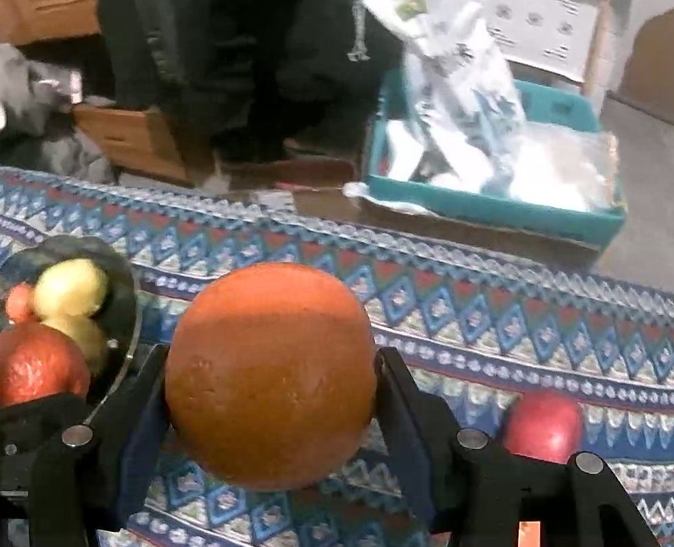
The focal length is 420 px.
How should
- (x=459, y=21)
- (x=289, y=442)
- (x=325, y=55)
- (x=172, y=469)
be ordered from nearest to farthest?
(x=289, y=442), (x=172, y=469), (x=459, y=21), (x=325, y=55)

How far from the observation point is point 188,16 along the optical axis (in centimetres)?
44.8

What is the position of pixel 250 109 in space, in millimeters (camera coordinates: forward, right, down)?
(601, -127, -250)

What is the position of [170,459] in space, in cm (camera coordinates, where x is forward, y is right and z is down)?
(27.5, -11.9, 14.1)

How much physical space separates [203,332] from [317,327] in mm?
26

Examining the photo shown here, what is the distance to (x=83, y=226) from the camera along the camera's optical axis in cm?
42.7

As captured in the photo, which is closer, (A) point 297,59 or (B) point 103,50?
(A) point 297,59

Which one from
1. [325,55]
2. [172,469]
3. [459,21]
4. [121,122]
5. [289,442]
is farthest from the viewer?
[121,122]

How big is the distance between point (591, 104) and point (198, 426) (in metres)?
0.709

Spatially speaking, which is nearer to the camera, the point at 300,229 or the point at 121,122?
the point at 300,229

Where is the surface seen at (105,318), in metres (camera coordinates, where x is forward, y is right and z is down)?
(0.364, -0.221, 0.046)

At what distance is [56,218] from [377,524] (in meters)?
0.482

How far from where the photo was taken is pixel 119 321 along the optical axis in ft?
1.180

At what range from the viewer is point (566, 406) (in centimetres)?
26.2

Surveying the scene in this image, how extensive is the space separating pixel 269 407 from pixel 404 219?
17.97 inches

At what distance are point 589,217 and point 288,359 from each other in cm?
49.5

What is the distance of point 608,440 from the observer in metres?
0.299

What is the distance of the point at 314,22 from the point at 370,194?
271 millimetres

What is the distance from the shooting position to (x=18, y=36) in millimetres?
671

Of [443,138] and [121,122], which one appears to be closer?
[443,138]

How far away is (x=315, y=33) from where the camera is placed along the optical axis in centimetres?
54.0

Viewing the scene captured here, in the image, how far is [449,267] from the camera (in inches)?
14.75

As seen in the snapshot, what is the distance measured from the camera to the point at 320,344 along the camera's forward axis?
0.291 feet
